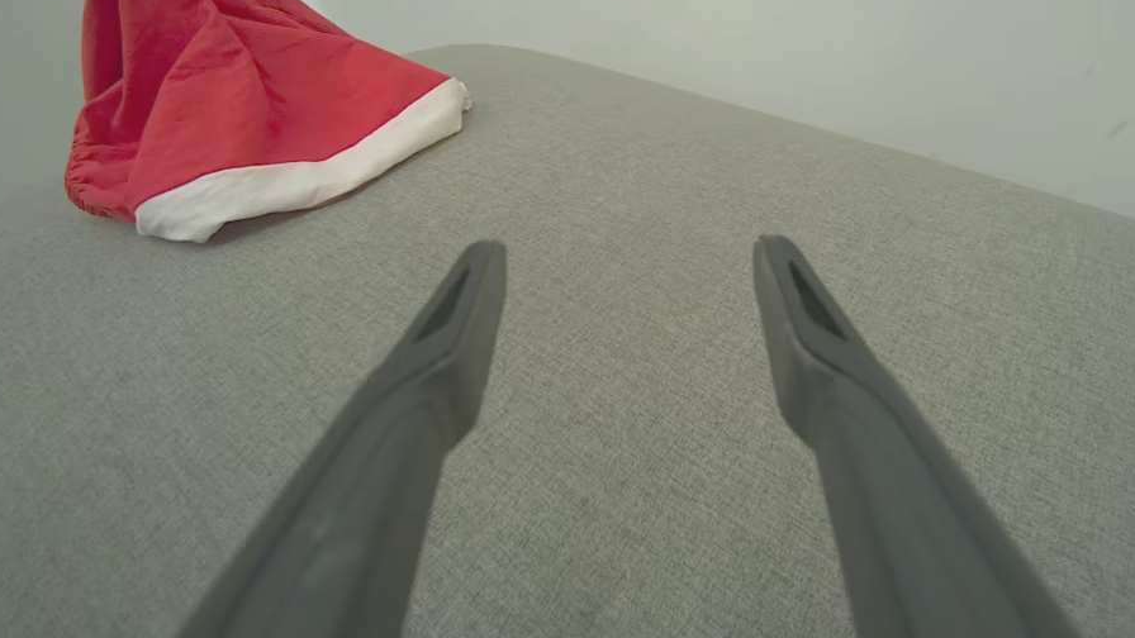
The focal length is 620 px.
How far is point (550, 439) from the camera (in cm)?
20.7
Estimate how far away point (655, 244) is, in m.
0.289
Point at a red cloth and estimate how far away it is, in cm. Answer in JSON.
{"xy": [231, 82], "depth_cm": 33.4}
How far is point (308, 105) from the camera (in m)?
0.362
